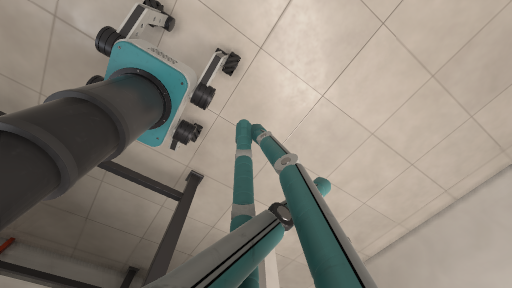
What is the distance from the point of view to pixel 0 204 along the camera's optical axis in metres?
0.225

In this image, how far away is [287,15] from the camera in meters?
0.857

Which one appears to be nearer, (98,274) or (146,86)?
(146,86)

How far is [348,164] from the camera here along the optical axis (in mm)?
1239

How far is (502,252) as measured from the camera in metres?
1.126

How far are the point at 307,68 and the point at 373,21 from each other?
340 mm

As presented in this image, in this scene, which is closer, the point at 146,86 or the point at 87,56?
the point at 146,86

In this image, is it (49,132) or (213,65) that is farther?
(213,65)

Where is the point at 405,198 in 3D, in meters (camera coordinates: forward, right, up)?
(1.392, 1.072, -0.391)

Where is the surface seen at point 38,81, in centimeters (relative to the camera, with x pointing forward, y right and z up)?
(95.4, -107.0, 30.7)

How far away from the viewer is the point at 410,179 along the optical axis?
4.302ft

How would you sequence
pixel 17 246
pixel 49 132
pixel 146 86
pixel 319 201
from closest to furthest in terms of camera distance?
pixel 319 201
pixel 49 132
pixel 146 86
pixel 17 246

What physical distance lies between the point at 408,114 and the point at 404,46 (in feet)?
1.222

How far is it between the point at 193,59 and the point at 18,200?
0.833 meters

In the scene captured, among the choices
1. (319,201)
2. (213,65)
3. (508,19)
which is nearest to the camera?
(319,201)

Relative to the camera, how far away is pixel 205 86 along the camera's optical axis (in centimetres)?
67.9

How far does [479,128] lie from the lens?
1.146 meters

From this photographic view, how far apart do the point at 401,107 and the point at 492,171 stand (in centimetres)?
90.1

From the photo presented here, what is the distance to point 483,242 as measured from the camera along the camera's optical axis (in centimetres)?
120.6

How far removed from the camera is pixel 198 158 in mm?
1186

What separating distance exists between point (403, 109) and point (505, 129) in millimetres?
678

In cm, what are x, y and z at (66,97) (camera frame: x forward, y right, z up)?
(37.4, -36.5, 9.0)

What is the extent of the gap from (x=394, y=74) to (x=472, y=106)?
1.737 ft
